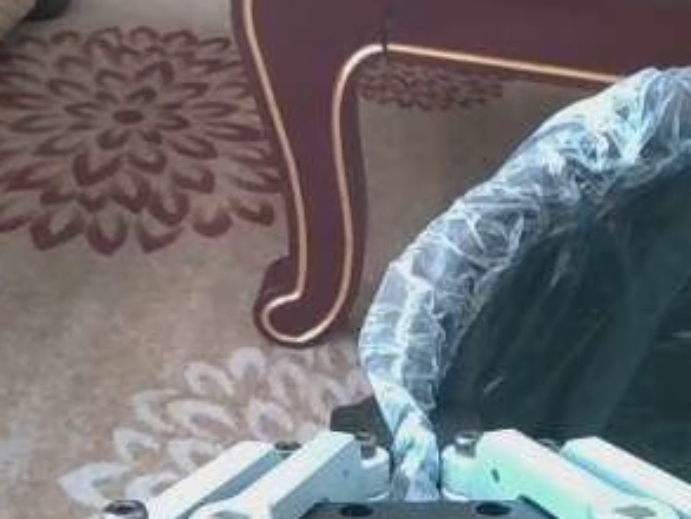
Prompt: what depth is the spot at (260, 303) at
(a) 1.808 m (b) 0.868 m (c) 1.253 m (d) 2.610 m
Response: b

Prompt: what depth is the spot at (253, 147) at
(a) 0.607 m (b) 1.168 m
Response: b

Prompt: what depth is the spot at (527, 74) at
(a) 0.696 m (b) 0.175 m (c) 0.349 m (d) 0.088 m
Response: a

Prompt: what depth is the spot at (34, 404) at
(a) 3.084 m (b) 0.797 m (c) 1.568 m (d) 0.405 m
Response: b

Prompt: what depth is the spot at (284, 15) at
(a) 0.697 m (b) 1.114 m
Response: a

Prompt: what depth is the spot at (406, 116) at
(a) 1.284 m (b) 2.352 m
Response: a

